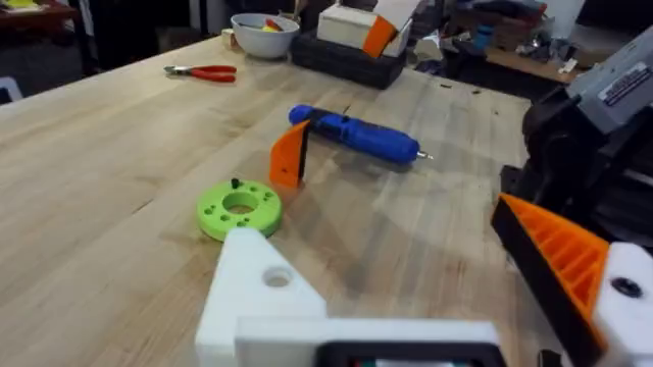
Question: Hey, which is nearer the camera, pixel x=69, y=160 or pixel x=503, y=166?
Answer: Pixel x=69, y=160.

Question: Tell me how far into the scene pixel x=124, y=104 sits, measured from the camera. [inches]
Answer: 23.0 in.

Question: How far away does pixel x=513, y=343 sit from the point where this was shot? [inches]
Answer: 12.9 in.

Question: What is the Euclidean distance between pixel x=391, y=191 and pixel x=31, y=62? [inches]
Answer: 134.3 in.

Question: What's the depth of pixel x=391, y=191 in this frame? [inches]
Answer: 19.3 in.

